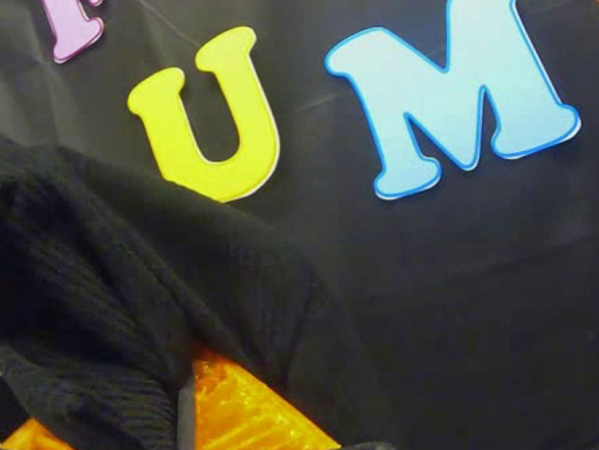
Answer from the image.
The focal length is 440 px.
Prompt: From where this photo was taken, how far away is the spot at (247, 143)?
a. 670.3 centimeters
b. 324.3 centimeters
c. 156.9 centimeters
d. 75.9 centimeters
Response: d. 75.9 centimeters

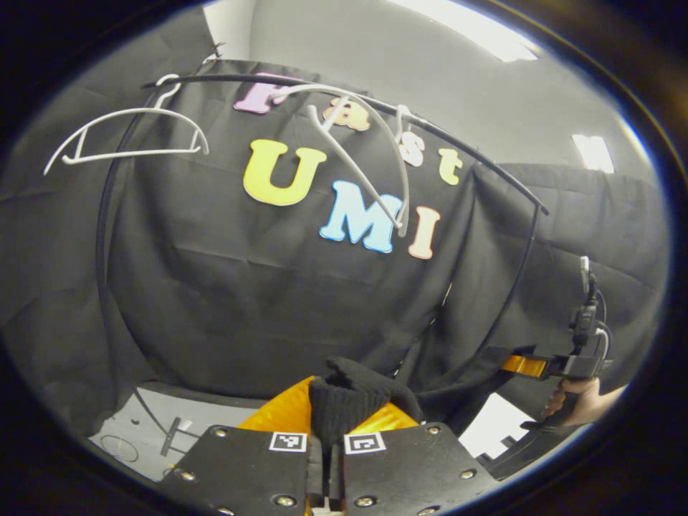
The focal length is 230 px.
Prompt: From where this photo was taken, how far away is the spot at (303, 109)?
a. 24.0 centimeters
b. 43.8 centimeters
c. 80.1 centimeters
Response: c. 80.1 centimeters

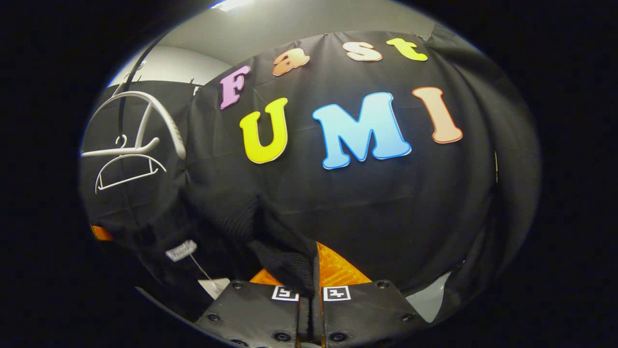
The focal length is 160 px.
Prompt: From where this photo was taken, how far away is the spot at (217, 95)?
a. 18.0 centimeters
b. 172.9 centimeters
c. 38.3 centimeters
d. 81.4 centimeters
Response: d. 81.4 centimeters

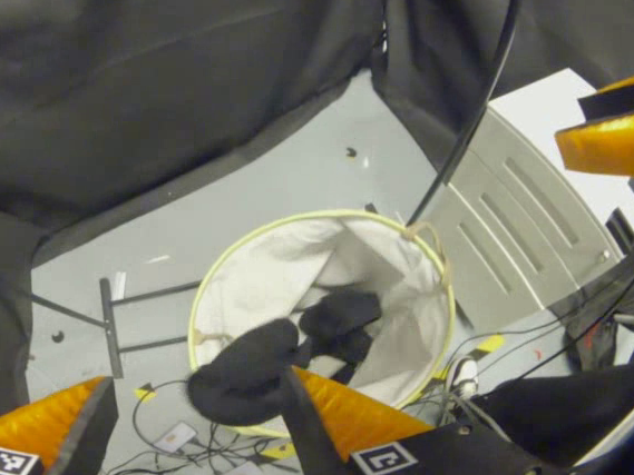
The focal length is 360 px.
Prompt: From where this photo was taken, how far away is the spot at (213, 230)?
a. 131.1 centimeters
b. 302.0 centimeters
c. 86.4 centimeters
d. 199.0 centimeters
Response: c. 86.4 centimeters

